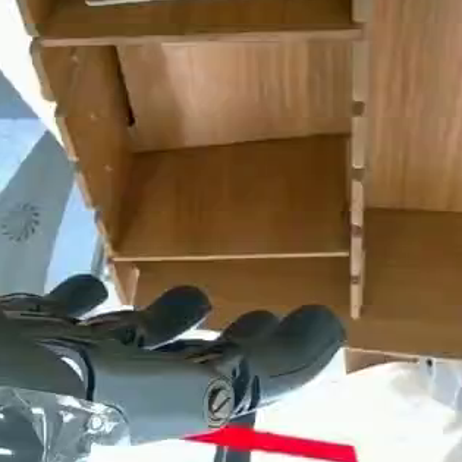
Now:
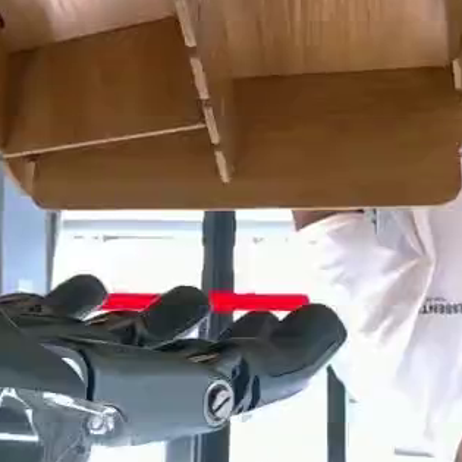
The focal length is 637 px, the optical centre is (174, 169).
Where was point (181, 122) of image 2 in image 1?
[317, 247]
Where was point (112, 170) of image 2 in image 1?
[224, 289]
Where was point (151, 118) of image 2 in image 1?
[287, 238]
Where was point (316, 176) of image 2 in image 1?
[457, 325]
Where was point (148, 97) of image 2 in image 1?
[284, 216]
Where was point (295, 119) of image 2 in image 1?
[434, 258]
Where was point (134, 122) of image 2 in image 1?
[267, 240]
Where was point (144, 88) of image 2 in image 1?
[280, 206]
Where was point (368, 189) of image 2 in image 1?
out of view
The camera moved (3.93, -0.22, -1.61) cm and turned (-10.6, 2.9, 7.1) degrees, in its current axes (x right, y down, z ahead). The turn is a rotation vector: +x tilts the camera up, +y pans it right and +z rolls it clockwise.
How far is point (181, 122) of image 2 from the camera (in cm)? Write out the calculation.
In image 1: (317, 247)
Lens distortion: small
With the camera's turn undone = (317, 247) rotated by (10.6, -2.9, -7.1) degrees = (284, 113)
Shift in x = 284 - 181 = 103 px
Pixels from centre = 284 - 174 = 110 px
Depth = (focal length · move right - pixels from centre · move ahead) / shift = (637 · 3.93 - 110 · (-1.61)) / 103 = (2503.41 - (-177.1)) / 103 = 2680.51 / 103 = 26.0 cm
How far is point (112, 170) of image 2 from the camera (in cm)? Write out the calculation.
In image 1: (224, 289)
Lens distortion: small
With the camera's turn undone = (224, 289) rotated by (10.6, -2.9, -7.1) degrees = (198, 165)
Shift in x = 198 - 112 = 86 px
Pixels from centre = 198 - 174 = 24 px
Depth = (focal length · move right - pixels from centre · move ahead) / shift = (637 · 3.93 - 24 · (-1.61)) / 86 = (2503.41 - (-38.64)) / 86 = 2542.05 / 86 = 29.6 cm
